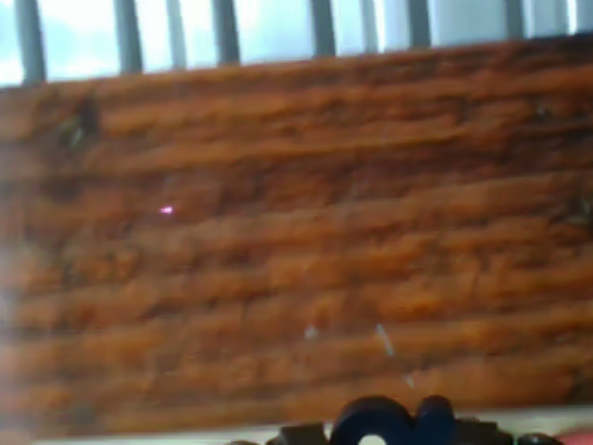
For this image, determine the depth of point (463, 44). 34 cm
For this image, determine the depth of point (467, 123). 34 cm
For this image, determine the depth of point (269, 204). 35 cm
For this image, determine the depth of point (13, 350). 36 cm
